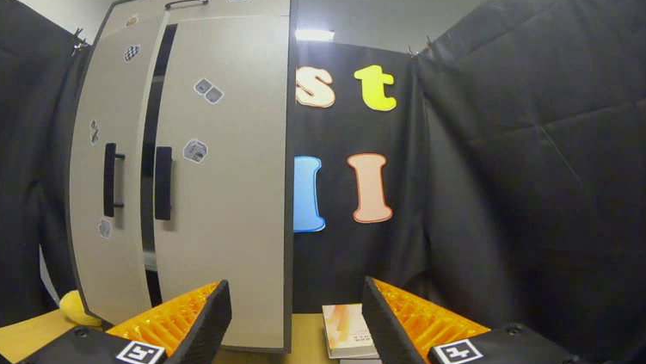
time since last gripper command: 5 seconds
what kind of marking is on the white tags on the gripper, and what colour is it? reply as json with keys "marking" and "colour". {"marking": "square marker code", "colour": "black"}
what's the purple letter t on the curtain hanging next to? the letter t is actually yellow, and it's next to a letter s.
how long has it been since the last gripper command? it's been 5 seconds since the last gripper command.
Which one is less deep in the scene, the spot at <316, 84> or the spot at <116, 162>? spot at <116, 162>
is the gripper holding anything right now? no, nothing
